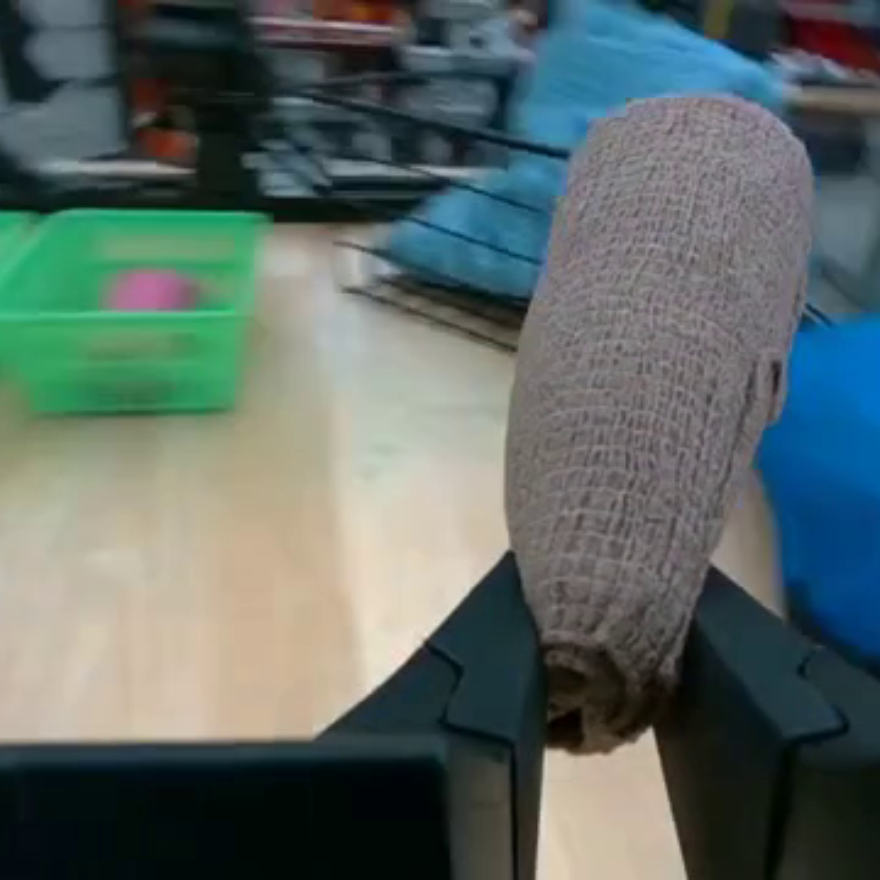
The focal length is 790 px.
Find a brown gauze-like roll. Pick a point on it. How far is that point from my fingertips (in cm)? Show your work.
Where the fingertips would meet: at (590, 577), depth ≈ 10.9 cm
Brown gauze-like roll: at (668, 367), depth ≈ 9.4 cm
Ahead = object depth − fingertip depth = 9.4 − 10.9 = -1.5 cm
Right of the fingertips ≈ 0.8 cm
Down from the fingertips ≈ -2.7 cm
Total distance = √(ahead² + right² + down²) = √((-1.5)² + 0.8² + (-2.7)²) = 3.2 cm
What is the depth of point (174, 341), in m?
0.341
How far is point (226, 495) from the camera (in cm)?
33.3
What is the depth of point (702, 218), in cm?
10.4
